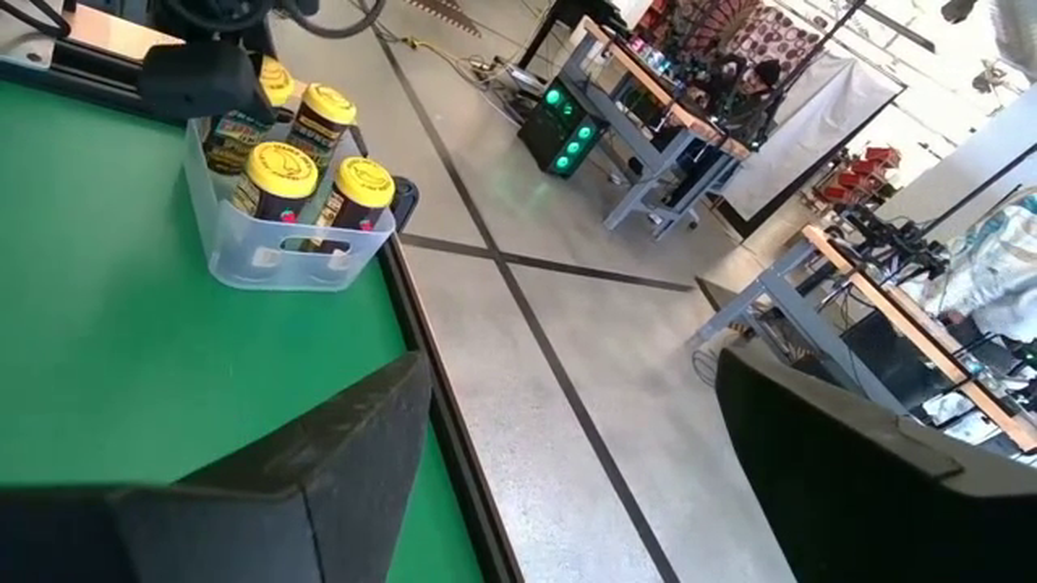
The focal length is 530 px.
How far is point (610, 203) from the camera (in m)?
3.715
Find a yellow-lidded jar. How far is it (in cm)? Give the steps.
Position in the image: (326, 115)
Edges: (297, 111), (340, 138)
Apparent size = sqrt((340 - 297)^2 + (138 - 111)^2) = 51 px
Actual size: about 4.6 cm
Depth = focal length * actual size / apparent size = 530 * 4.6 / 51 = 47.8 cm
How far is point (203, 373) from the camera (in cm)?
36.1
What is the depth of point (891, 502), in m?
0.062
